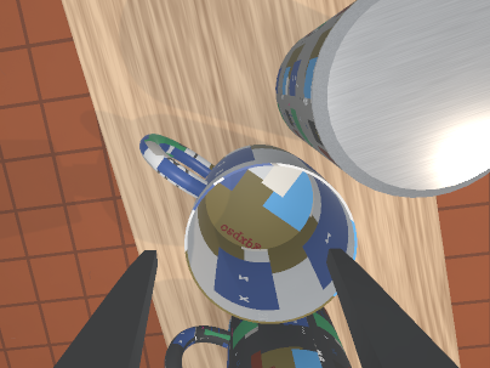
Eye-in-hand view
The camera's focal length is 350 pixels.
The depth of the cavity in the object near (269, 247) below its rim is 2.8 in.
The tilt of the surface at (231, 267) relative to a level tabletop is 87°.
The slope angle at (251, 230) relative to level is 0°.
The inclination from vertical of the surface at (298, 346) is 0°.
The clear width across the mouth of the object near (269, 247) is 3.0 in.
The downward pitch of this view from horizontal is 74°.
